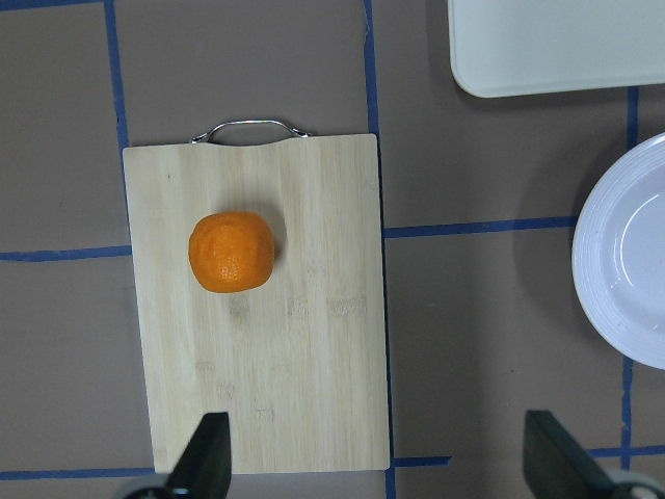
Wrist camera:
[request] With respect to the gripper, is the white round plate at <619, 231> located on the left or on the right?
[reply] Looks like right.
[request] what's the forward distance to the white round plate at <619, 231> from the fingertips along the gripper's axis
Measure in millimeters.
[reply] Roughly 294 millimeters.
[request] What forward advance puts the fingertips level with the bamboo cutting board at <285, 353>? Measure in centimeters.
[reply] Looks like 30.3 centimeters.
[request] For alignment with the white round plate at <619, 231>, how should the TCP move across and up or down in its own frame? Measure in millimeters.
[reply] The gripper should go 249 millimeters right and 43 millimeters up.
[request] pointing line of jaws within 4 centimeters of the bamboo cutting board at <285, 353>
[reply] no
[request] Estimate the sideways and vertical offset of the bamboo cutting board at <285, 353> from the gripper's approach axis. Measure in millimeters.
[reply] It's 64 millimeters left and 77 millimeters down.
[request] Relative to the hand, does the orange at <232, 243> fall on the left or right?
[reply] Left, that's it.
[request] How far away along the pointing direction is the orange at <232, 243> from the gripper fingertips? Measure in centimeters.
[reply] Approx. 23.9 centimeters.
